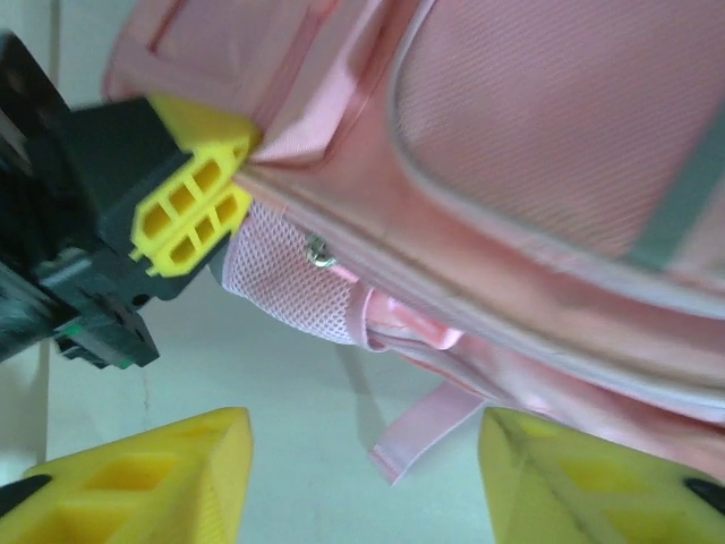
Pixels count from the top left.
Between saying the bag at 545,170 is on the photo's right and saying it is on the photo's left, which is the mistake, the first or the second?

the second

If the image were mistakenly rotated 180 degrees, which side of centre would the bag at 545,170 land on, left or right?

left

